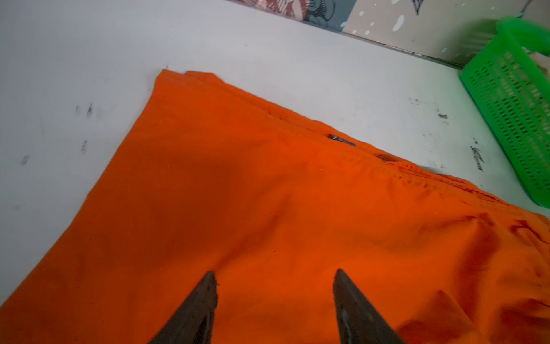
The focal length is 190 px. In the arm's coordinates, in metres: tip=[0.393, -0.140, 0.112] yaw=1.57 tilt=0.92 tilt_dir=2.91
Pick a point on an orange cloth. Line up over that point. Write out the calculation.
Orange cloth: pixel (228, 189)
Spot straight below the gripper: (243, 270)
Error right in the picture ≈ -0.019 m
Error up in the picture ≈ 0.068 m
Picture right, in the arm's axes = (cos(yaw), sin(yaw)) = (cos(1.57), sin(1.57)) = (0.001, 1.000)
Picture up, in the arm's axes = (-sin(yaw), cos(yaw)) = (-1.000, 0.001)
Move = error right × picture right + error up × picture up = -0.019 × (0.001, 1.000) + 0.068 × (-1.000, 0.001) = (-0.068, -0.019) m
Target = tip + move = (0.393, -0.140) + (-0.068, -0.019) = (0.325, -0.159) m
Length of the move = √((-0.068)² + (-0.019)²) = 0.071 m
Lined up to begin with (within 0.02 m)? 0.071 ≥ 0.02, so no
